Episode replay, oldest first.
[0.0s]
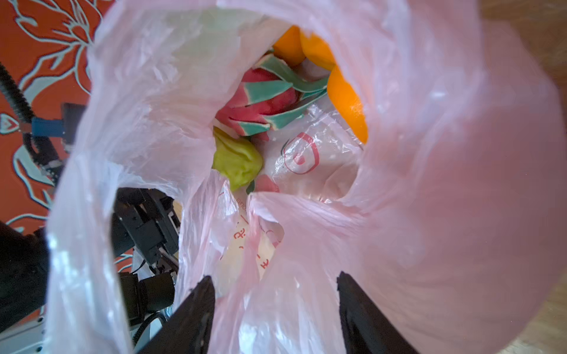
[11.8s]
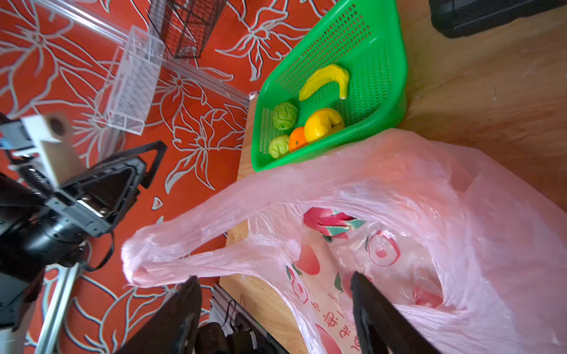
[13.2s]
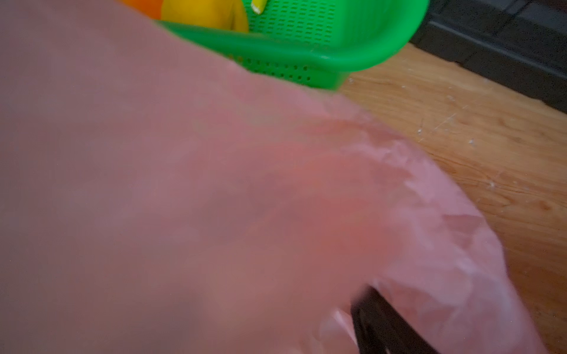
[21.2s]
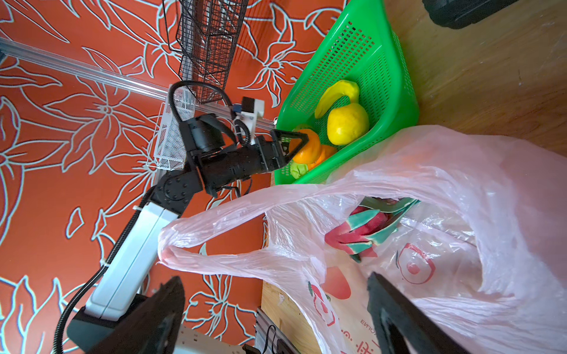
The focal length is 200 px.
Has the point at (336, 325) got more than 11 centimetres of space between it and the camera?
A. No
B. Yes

B.

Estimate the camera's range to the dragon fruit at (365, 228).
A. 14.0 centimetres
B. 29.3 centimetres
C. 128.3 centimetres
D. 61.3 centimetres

B.

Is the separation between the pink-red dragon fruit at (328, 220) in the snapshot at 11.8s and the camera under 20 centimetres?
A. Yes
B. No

B.

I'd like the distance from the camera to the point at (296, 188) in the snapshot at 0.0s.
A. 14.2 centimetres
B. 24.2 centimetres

B.

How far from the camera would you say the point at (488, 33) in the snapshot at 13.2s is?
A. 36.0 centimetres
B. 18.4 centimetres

B.

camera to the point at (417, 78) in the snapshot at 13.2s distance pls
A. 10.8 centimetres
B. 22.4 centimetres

B.

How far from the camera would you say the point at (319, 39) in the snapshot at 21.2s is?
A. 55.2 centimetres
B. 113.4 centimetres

A.

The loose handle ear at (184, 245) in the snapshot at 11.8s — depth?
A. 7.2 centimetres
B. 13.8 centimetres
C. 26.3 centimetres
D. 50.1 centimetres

B.

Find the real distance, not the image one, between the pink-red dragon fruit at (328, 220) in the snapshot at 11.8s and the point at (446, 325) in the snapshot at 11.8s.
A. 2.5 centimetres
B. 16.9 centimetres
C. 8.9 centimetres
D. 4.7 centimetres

B.

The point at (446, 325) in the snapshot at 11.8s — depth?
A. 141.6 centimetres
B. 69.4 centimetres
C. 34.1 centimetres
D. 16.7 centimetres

D.

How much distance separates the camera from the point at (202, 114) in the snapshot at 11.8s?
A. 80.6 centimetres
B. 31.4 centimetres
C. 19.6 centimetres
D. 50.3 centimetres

A.

